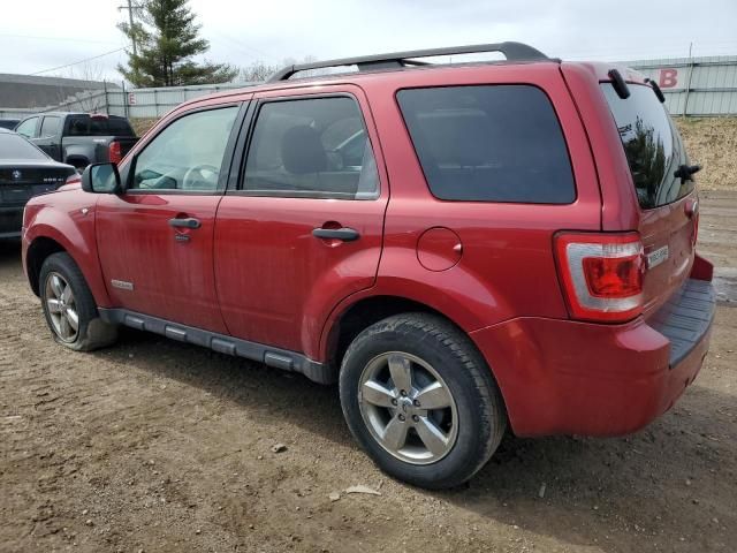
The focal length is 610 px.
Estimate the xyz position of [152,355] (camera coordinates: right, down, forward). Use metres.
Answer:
(-1.59, 0.58, 4.49)

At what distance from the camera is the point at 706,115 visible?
65.9ft

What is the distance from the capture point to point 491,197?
2.46 m

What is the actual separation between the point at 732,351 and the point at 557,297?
3.01m

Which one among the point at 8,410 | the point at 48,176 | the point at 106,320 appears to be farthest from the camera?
the point at 48,176

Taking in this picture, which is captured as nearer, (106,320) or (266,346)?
(266,346)

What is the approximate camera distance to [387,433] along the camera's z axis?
2842 millimetres

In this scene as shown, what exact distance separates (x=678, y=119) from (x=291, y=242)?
20870 millimetres

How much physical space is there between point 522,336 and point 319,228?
109 centimetres

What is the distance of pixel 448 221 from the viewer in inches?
98.7

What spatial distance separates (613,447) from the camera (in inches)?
126

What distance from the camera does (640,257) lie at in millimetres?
2268

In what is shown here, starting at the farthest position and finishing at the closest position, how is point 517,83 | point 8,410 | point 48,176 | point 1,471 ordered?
point 48,176 → point 8,410 → point 1,471 → point 517,83

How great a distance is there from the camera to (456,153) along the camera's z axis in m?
2.58

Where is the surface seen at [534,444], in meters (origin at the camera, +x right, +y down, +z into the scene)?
(0.88, 0.89, 3.24)

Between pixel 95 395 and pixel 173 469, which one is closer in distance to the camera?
pixel 173 469

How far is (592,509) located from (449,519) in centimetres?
64

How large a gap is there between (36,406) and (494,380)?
2.77 m

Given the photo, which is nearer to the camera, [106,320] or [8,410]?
[8,410]

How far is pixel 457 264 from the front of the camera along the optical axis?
8.14 feet

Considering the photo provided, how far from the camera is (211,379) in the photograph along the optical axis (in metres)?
4.05

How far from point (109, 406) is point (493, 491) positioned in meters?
2.30

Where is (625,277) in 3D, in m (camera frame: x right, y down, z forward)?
(0.94, 0.00, 2.22)
